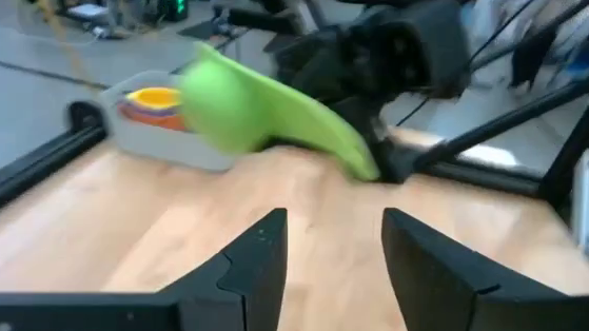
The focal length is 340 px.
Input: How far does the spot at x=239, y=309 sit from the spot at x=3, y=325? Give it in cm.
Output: 2.9 cm
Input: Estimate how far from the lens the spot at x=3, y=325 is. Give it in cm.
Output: 3.7 cm
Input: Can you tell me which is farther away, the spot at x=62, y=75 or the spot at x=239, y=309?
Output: the spot at x=62, y=75
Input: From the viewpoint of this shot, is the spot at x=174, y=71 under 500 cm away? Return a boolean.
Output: true
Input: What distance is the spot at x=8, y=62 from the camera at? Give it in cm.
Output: 269.7 cm
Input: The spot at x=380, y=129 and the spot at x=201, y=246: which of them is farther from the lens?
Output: the spot at x=201, y=246
